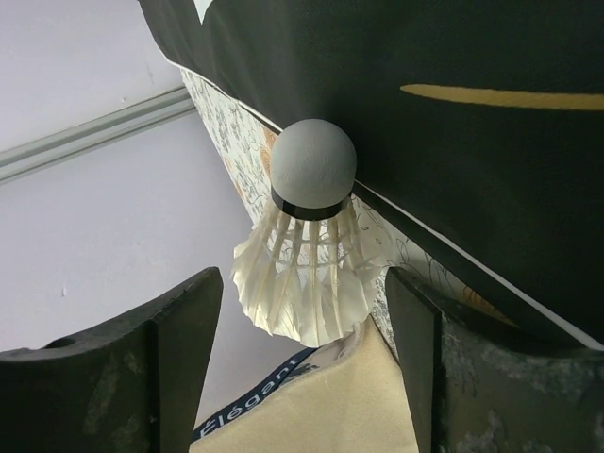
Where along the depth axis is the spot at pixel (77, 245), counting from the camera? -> 52.5 centimetres
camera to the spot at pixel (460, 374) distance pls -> 7.9 centimetres
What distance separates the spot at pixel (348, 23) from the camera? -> 8.4 centimetres
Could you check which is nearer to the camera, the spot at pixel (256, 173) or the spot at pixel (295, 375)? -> The spot at pixel (295, 375)
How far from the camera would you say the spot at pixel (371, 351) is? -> 20.9 centimetres
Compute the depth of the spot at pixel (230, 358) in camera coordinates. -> 53.4 centimetres
